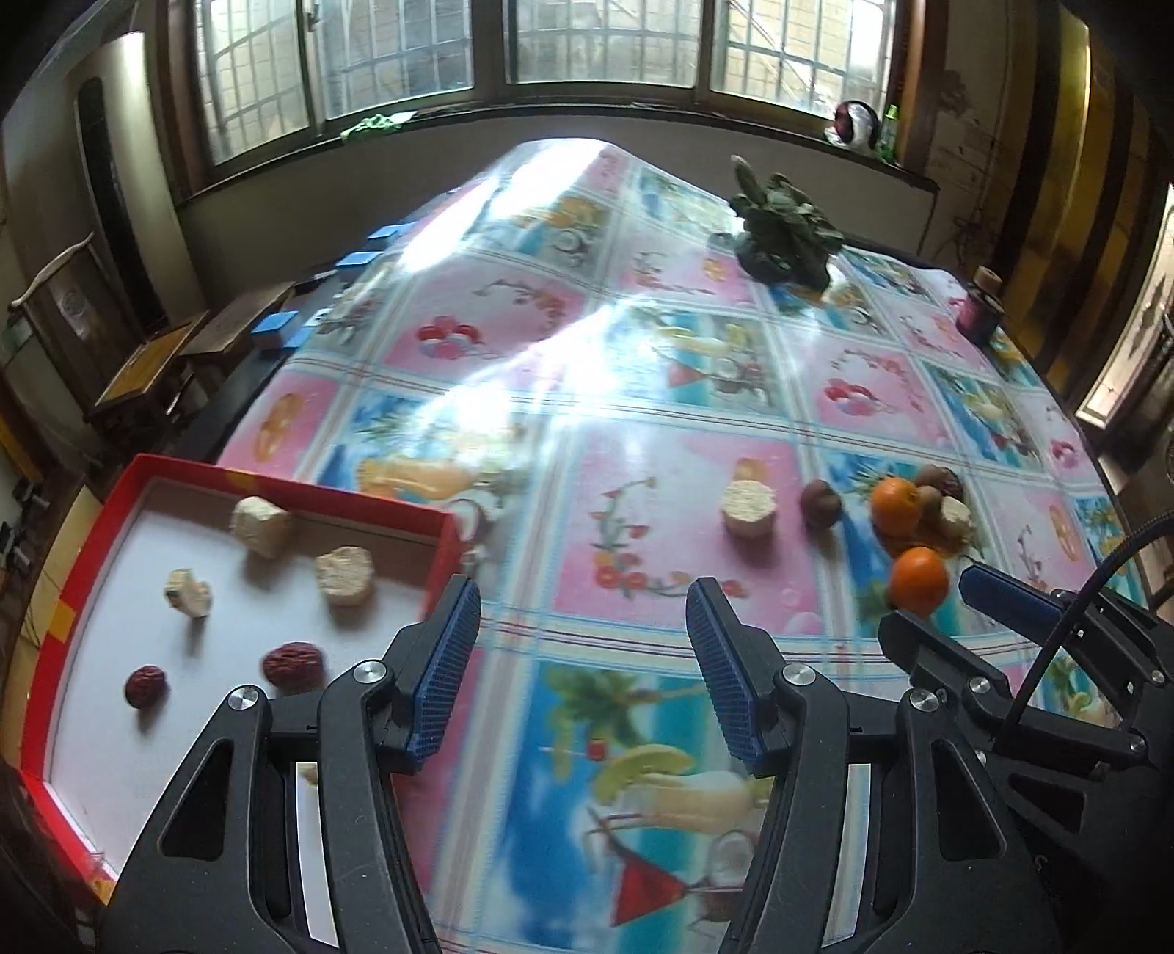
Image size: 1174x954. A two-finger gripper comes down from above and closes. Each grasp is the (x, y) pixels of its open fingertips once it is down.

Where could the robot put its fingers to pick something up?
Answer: [[771, 495], [856, 533]]

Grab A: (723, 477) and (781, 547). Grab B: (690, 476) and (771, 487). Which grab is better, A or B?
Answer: A

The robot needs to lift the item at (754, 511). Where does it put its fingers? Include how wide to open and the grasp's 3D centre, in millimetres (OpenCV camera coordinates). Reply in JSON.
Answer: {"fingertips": [[701, 495], [790, 539]], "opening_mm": 51, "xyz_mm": [82, 18, 216]}

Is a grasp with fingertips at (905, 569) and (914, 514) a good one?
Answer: No

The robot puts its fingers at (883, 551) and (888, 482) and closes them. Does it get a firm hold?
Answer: Yes

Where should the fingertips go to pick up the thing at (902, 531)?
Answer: [[860, 489], [915, 546]]

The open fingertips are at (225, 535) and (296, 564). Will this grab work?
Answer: Yes

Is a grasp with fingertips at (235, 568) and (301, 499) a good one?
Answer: No

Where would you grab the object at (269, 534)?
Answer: [[227, 544], [308, 542]]

